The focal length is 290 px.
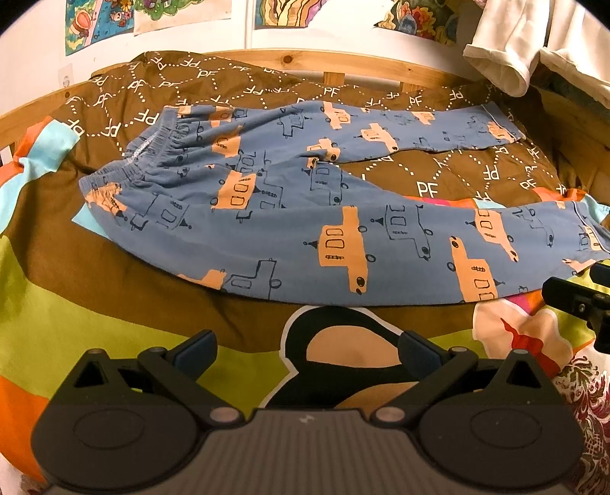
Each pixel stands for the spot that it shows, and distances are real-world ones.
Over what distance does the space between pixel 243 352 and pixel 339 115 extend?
42.3cm

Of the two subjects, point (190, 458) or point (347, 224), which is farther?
point (347, 224)

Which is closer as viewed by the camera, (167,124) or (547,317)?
(547,317)

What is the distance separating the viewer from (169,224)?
25.6cm

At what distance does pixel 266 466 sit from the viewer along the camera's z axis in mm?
43

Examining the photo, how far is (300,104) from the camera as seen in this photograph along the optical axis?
1.402ft

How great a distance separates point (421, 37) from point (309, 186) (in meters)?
0.62

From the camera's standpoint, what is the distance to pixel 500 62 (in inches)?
12.76

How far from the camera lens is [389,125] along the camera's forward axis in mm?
422

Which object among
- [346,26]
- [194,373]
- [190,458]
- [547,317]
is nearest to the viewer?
[190,458]

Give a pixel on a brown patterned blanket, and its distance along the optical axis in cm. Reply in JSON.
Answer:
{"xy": [477, 179], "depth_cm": 38.2}

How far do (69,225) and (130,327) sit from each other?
0.376ft

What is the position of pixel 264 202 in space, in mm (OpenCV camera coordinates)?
(-49, -70, 306)

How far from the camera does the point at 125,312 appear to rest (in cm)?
17.6

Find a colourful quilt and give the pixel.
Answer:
(57,305)

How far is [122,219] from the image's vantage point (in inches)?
8.46

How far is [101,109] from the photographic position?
0.27 metres

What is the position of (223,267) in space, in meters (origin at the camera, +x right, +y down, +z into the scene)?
(-0.071, 0.001, 0.231)

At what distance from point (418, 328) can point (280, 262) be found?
13.1 cm
